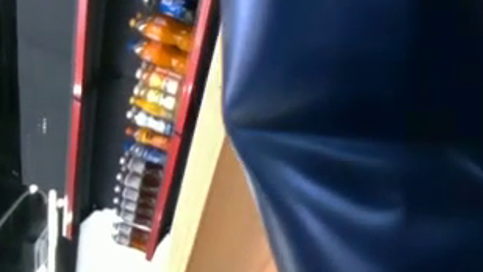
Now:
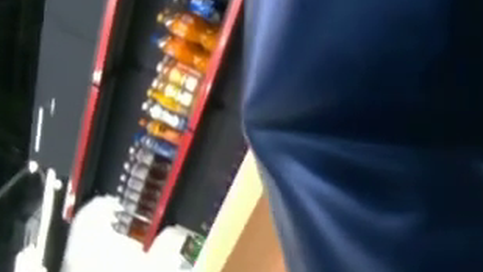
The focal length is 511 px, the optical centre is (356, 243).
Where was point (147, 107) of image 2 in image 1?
[132, 115]
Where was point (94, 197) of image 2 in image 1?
[93, 212]
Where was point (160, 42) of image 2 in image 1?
[136, 48]
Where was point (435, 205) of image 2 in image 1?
on the gripper
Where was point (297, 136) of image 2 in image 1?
on the gripper
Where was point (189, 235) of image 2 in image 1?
hidden
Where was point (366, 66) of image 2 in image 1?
on the gripper
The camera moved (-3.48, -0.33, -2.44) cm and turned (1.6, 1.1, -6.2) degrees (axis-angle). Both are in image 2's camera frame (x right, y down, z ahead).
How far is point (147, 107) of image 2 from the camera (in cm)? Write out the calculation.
Same point in image 1: (132, 115)
Lens distortion: small
Without the rotation = (132, 115) rotated by (-1.6, -1.1, 6.2) degrees = (136, 105)
Shift in x = 136 - 147 = -11 px
Pixels from centre = 136 - 356 = -220 px
Depth = (focal length * move right - pixels from centre * move ahead) / shift = (511 * (-3.48) - (-220) * (-2.44)) / (-11) = (-1778.28 - 536.8) / (-11) = -2315.08 / (-11) = 210.5 cm
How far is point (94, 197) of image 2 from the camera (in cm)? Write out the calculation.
Same point in image 1: (93, 212)
Lens distortion: small
Without the rotation = (93, 212) rotated by (-1.6, -1.1, 6.2) degrees = (85, 197)
Shift in x = 85 - 94 = -9 px, too small to triangulate
Depth ~ 247.8 cm
